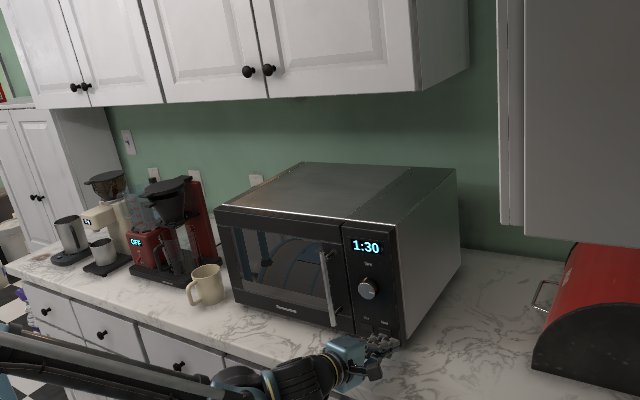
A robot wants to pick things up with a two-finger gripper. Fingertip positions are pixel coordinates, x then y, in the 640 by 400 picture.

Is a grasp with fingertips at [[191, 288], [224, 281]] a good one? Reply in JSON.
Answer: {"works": true}

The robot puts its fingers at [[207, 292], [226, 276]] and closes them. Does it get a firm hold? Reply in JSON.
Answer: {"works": true}

